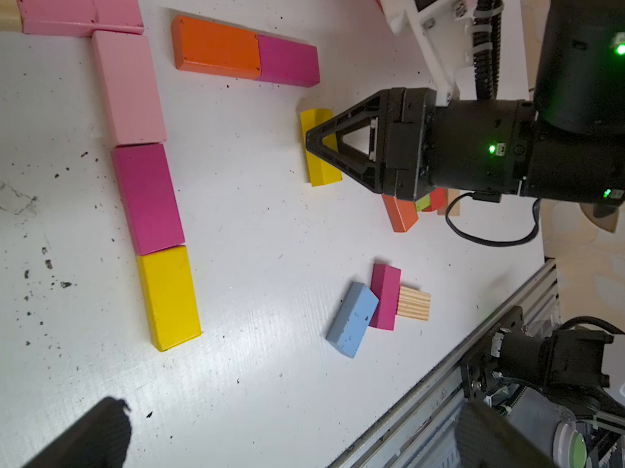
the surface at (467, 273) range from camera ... 48.5 cm.
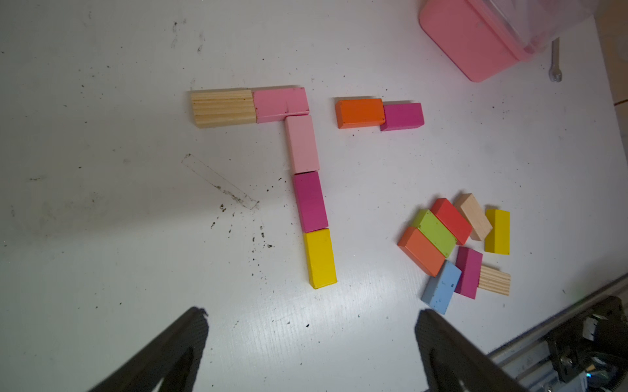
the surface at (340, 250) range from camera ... 26.3 cm.
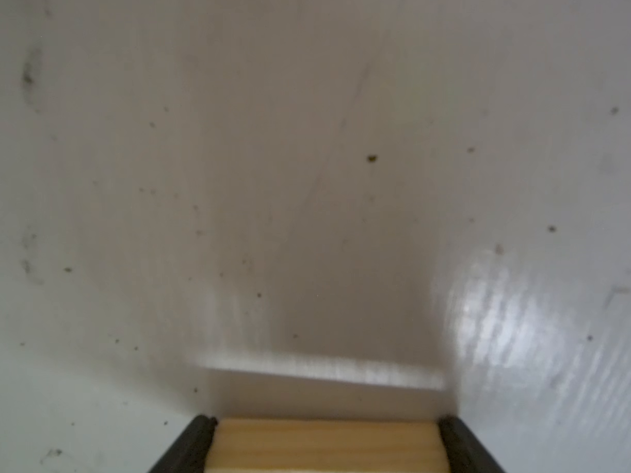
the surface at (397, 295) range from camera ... 8.1 cm.
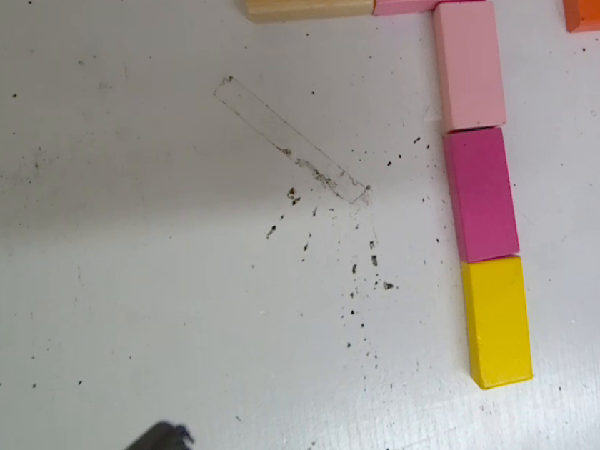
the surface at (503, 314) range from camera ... 22.3 cm.
